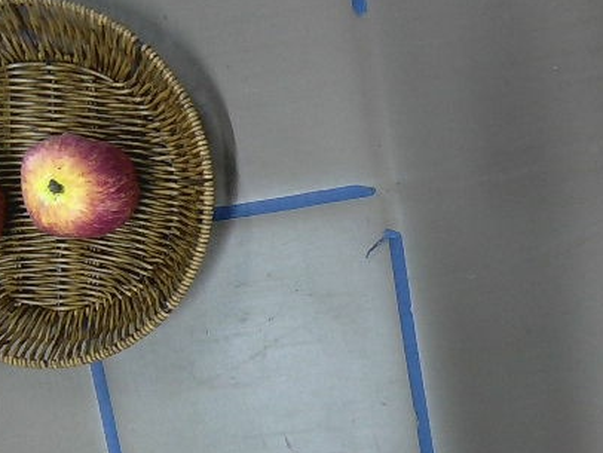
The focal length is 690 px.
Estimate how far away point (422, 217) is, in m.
0.494
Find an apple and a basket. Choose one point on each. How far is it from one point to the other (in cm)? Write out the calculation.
Apple: pixel (77, 178), depth ≈ 44.2 cm
Basket: pixel (5, 73), depth ≈ 48.2 cm
Gap in the image plane ≈ 10.4 cm
Depth gap = 48.2 − 44.2 = 4.0 cm
Total distance = √(gap in the image plane² + depth gap²) = √(10.4² + 4.0²) = 11.1 cm
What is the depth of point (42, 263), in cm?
50.5
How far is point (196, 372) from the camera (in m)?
0.519
